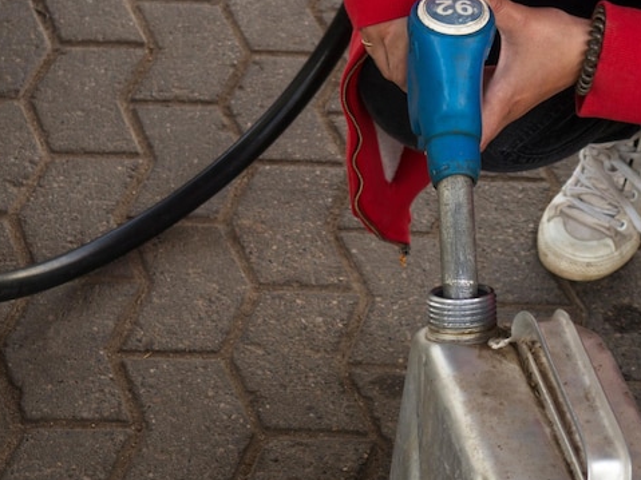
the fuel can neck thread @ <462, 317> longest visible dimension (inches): 2
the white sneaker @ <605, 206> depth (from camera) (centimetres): 185
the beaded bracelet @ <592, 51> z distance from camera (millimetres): 1322
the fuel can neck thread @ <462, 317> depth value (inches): 48
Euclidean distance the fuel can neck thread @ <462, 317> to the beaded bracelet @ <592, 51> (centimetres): 24
